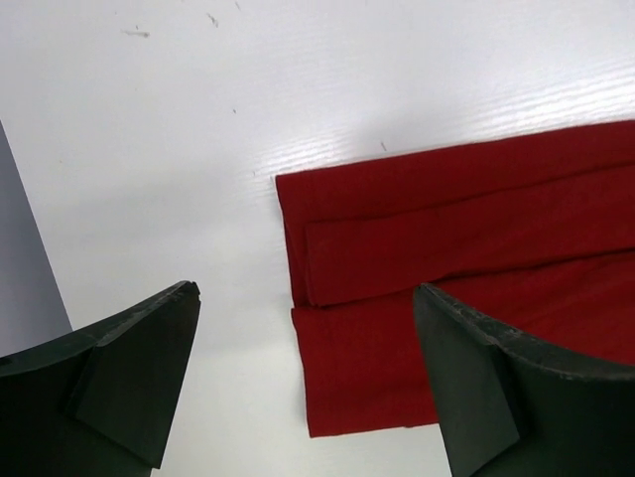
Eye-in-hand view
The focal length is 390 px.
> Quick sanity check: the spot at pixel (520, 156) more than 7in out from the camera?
yep
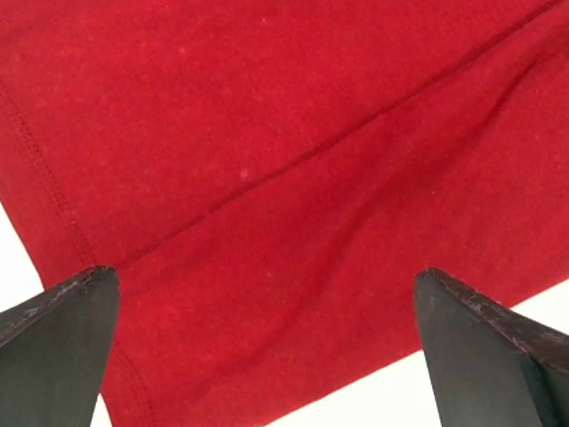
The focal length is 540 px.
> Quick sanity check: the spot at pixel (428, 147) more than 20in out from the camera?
nope
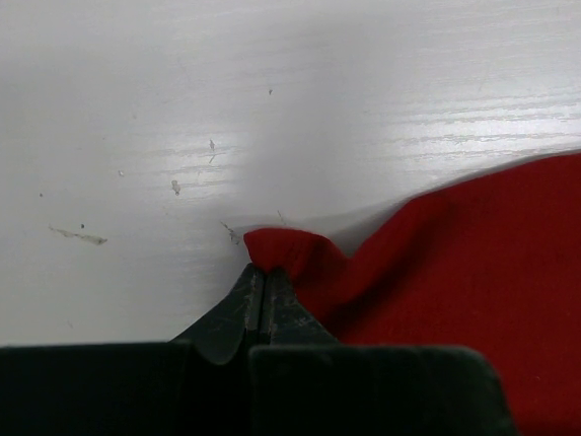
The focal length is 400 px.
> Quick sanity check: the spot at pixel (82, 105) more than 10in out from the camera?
nope
